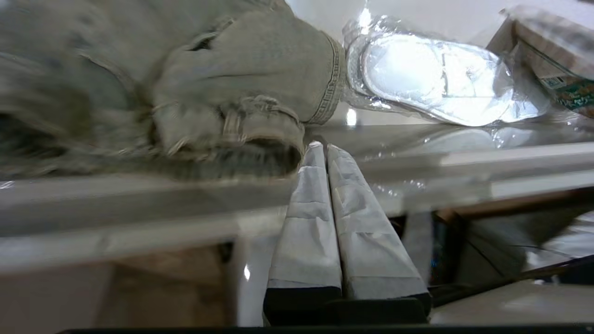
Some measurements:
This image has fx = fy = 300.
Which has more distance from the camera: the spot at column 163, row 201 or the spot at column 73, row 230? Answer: The spot at column 163, row 201
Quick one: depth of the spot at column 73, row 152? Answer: Around 23.9 centimeters
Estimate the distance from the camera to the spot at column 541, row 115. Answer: Around 56.0 centimeters
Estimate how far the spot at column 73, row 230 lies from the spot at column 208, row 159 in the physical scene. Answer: Around 10.3 centimeters
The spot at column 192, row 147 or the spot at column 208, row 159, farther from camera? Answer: The spot at column 208, row 159
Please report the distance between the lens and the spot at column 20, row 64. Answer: Around 23.3 centimeters
